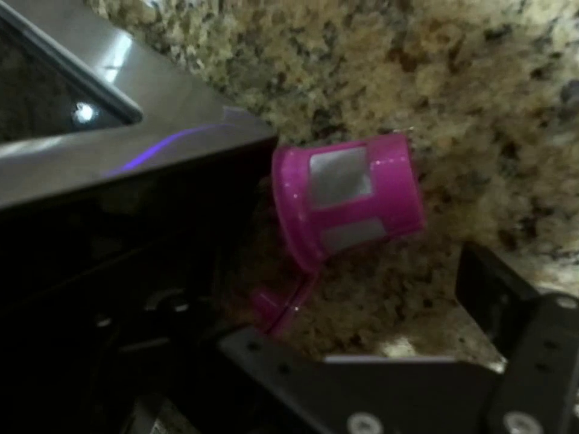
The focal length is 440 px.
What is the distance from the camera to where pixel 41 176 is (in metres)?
0.085

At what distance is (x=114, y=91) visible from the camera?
0.427 ft

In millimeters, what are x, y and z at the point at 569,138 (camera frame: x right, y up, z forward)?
(91, 26, 153)

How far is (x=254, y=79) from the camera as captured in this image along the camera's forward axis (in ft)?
0.646

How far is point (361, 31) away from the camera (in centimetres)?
17.1

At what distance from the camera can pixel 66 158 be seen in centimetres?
9.2

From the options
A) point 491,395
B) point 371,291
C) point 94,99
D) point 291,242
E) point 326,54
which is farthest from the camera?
point 371,291

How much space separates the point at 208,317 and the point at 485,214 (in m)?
0.114

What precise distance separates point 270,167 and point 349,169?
0.120ft

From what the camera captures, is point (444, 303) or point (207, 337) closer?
point (207, 337)

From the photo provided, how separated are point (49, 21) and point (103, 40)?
1.9cm

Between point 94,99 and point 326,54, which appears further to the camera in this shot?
point 326,54

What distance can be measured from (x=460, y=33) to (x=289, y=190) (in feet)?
0.263

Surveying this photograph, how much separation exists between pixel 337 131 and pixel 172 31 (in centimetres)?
9.5

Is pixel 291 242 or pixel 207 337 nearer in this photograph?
pixel 207 337

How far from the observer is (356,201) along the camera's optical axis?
5.84 inches

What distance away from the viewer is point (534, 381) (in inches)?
3.26

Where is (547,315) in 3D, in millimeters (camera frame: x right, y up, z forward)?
(63, -24, 114)

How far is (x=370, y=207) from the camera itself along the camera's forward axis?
5.82 inches

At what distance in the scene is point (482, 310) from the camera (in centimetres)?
14.8

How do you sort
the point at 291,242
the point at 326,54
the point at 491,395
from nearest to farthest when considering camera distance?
the point at 491,395 → the point at 291,242 → the point at 326,54

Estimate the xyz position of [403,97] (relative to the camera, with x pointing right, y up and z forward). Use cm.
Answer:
(4.3, 4.5, 17.1)

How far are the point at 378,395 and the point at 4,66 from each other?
30.3 centimetres
